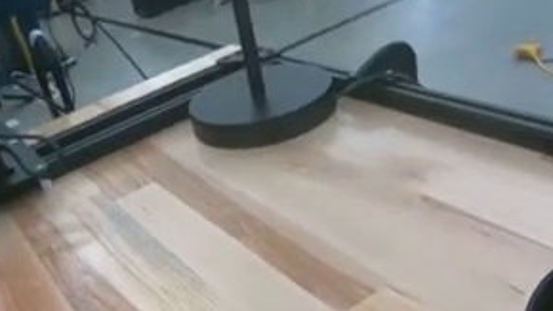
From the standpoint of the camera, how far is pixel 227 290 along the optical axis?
0.42 m

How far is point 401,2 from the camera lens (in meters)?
3.99

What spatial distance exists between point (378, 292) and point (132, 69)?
3.56 metres

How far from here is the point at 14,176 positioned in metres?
0.61

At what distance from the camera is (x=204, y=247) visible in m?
0.47

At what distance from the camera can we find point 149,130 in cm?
69.3

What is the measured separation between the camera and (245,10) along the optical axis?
62.7 cm

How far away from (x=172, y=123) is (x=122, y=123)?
5.6cm

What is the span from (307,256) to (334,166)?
129mm

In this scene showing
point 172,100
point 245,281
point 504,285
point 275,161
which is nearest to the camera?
point 504,285

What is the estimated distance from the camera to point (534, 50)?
9.764ft

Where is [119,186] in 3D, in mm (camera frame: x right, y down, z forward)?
(-155, 30, 595)

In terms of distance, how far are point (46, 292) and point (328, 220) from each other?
0.740 feet

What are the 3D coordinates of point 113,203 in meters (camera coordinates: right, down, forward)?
(-0.153, 0.044, 0.564)

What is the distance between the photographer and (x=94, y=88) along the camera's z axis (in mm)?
3569

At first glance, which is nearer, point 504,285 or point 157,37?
point 504,285

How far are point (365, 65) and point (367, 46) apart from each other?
9.199 feet

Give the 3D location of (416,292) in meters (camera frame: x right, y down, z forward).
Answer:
(0.086, 0.086, 0.392)

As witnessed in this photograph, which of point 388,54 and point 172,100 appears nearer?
point 388,54

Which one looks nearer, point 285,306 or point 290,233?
point 285,306

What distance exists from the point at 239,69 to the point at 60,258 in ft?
1.22

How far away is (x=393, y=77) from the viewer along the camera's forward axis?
656 millimetres

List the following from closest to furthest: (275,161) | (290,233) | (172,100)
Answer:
(290,233)
(275,161)
(172,100)
